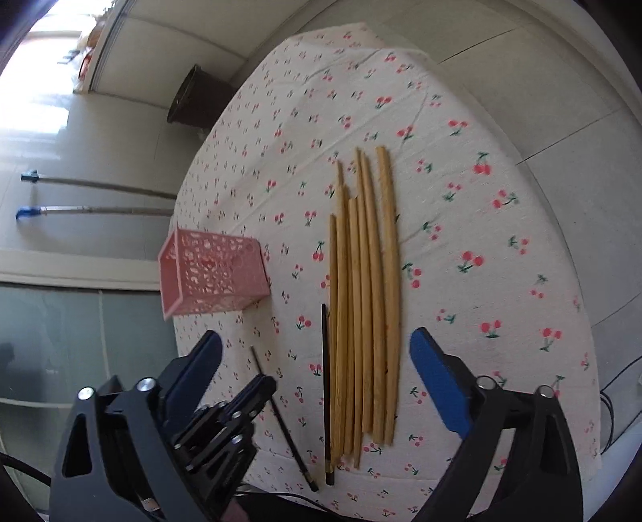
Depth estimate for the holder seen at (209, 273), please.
21.3 cm
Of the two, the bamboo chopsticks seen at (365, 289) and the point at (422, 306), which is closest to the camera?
The point at (422, 306)
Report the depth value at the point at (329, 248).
21.0 cm
